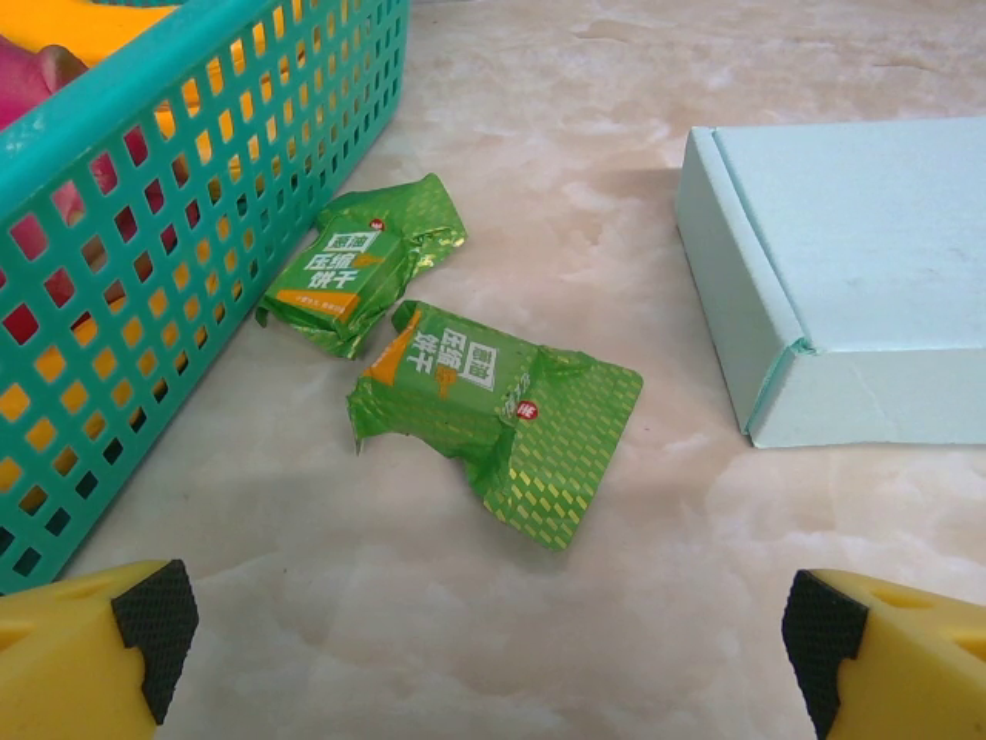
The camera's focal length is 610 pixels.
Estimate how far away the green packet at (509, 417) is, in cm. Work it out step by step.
Actual span ~ 7.1 cm
Endpoints: (384, 352), (605, 467)
Span in pixels = sqrt((605 - 384)**2 + (467 - 352)**2) = 249 px
Depth = focal length * actual span / span in pixels = 610 * 7.1 / 249 = 17.4 cm
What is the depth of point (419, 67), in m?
0.332
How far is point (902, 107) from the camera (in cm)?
28.7
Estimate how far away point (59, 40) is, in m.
0.211
